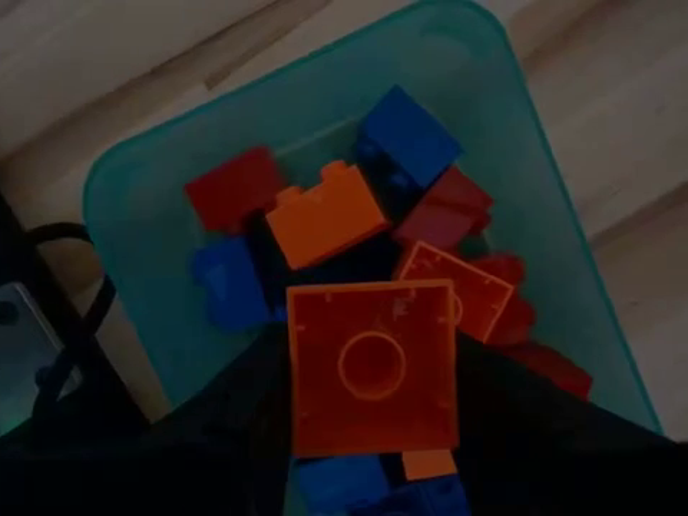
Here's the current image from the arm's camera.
Euclidean distance the surface at (119, 337) to the teal plastic bin seen at (493, 88)	7.1 inches
viewer distance to the square orange plastic brick seen at (370, 367)	3.6 inches
depth reading for the teal plastic bin seen at (493, 88)	6.0 inches
the surface at (645, 68) distance to camera	7.4 inches
nearest pick (the surface at (274, 106), the surface at (211, 337))	The surface at (274, 106)
closest to lens, the surface at (119, 337) or the surface at (138, 144)	The surface at (138, 144)
the surface at (410, 370) to the square orange plastic brick seen at (370, 367) straight line	0.3 inches
